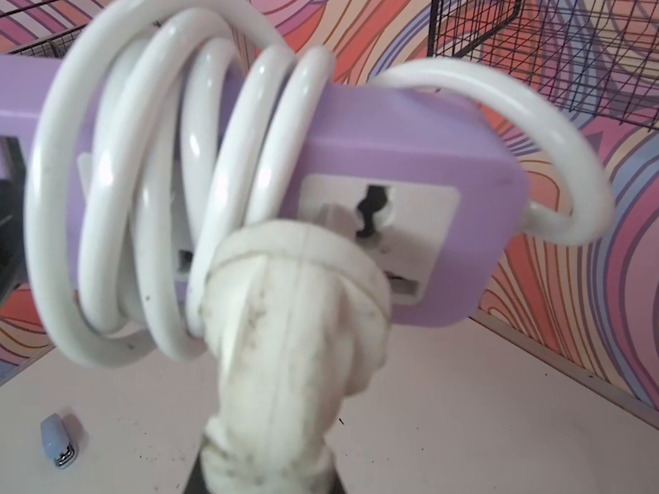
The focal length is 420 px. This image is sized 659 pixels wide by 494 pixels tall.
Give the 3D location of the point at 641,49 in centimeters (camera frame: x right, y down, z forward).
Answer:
(27.1, -16.6, 40.7)

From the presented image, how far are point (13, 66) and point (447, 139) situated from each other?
106 mm

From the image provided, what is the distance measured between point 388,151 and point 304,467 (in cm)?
5.6

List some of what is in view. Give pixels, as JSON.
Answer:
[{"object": "white plug", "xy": [289, 346]}]

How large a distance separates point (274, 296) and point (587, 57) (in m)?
0.481

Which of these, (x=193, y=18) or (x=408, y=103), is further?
(x=408, y=103)

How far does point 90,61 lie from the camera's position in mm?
67

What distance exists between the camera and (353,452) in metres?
0.507

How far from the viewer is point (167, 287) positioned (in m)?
0.083

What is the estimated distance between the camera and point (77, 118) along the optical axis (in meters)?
0.068

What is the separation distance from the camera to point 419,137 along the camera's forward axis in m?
0.092

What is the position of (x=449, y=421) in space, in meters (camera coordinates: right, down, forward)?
(0.131, 0.185, 0.536)

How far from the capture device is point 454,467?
0.502 metres

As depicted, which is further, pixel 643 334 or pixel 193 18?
pixel 643 334

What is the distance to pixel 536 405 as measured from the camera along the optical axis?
555mm

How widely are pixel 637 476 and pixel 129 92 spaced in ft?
1.983

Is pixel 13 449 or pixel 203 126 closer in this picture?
pixel 203 126

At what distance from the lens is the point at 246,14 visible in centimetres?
9.4
